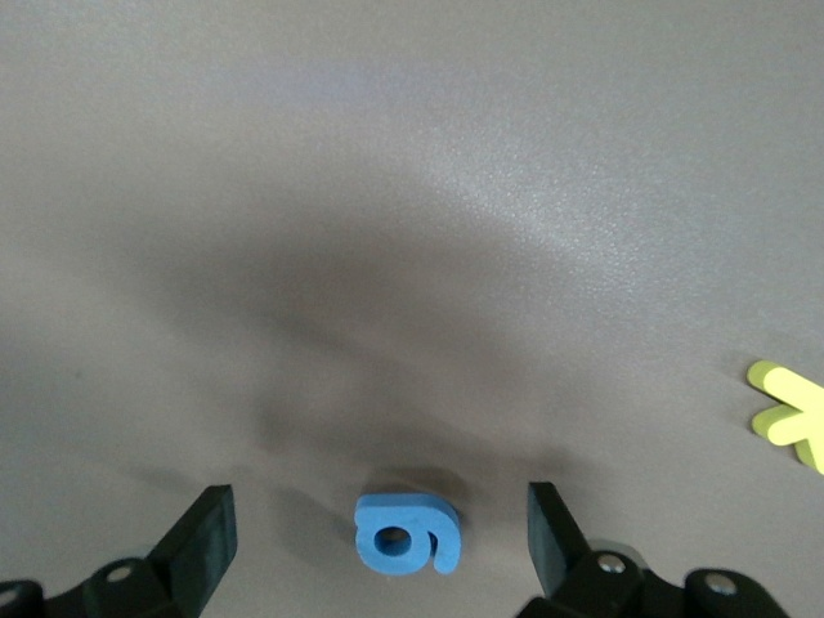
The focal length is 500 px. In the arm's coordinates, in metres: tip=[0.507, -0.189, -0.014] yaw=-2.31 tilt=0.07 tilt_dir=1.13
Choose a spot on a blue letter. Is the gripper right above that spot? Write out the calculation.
Blue letter: pixel (406, 536)
Spot straight below the gripper: (382, 492)
Gap right in the picture: about 0.008 m
Gap up in the picture: about -0.013 m
Picture right, in the arm's axes = (cos(yaw), sin(yaw)) = (cos(-2.31), sin(-2.31)) = (-0.674, -0.739)
Picture up, in the arm's axes = (-sin(yaw), cos(yaw)) = (0.739, -0.674)
Move = gap right * picture right + gap up * picture up = 0.008 * (-0.674, -0.739) + (-0.013) * (0.739, -0.674) = (-0.015, 0.003) m
Goal = tip + move = (0.507, -0.189) + (-0.015, 0.003) = (0.492, -0.186) m
Length of the move = sqrt((-0.015)^2 + 0.003^2) = 0.015 m
Lined up (within 0.02 m)? 0.015 < 0.02, so yes
